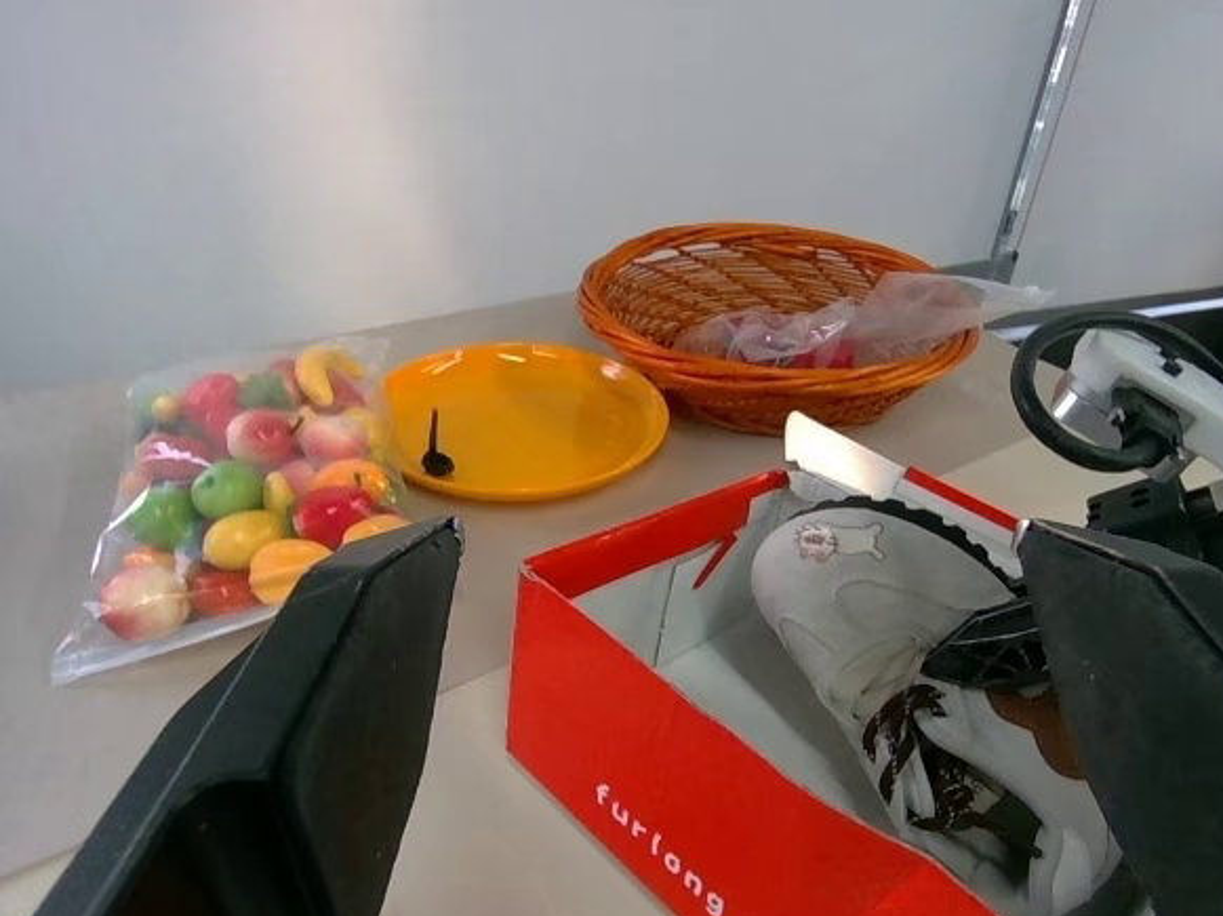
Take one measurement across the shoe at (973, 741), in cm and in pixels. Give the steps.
Physical size ≈ 13.7 cm
Opposite edges: (830, 506), (1073, 905)
Size in the image = √((1073 − 830)² + (905 − 506)²) = 467 px
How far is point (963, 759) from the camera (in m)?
0.250
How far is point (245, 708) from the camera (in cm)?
6.3
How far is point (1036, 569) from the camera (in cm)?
9.8
